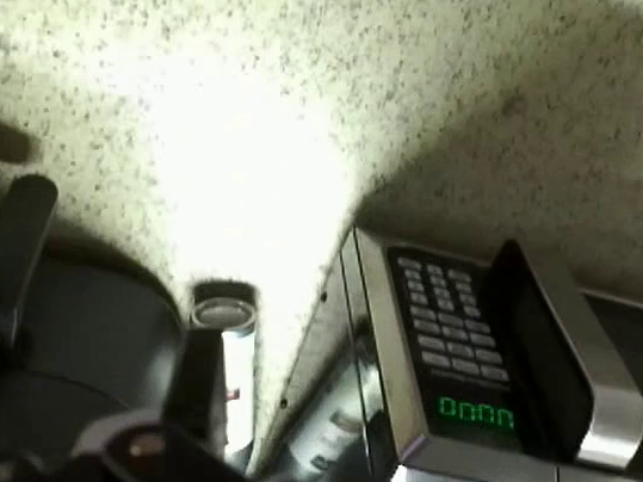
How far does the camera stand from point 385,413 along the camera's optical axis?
1.600ft

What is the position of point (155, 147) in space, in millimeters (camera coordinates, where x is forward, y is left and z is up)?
(650, 123, 69)

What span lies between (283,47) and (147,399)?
0.263 meters

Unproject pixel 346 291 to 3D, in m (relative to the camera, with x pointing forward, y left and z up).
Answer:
(0.671, -0.019, -0.039)

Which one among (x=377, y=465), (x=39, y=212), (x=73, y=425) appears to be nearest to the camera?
(x=377, y=465)

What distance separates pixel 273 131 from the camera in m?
0.651

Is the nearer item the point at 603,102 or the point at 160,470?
the point at 160,470

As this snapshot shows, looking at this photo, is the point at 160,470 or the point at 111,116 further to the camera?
the point at 111,116

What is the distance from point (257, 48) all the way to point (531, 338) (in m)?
0.275

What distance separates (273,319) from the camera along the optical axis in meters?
0.728

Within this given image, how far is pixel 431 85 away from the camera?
64.5 cm

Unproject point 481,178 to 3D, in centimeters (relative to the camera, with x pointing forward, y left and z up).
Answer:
(68.2, -12.3, 4.8)

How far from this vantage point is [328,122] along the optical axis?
652 mm

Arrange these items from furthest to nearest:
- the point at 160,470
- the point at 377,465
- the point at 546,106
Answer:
the point at 546,106, the point at 377,465, the point at 160,470

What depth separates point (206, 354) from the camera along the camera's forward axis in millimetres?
144

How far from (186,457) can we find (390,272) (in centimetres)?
51.8

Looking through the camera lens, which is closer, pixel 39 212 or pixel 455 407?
pixel 455 407

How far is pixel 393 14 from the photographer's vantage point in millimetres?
620

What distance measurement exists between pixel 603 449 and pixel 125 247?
38.9cm

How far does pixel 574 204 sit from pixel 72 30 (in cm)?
40.1

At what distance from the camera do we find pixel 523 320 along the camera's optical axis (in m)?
0.589

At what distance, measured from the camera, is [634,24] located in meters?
0.637

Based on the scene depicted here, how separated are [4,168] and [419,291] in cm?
31.9
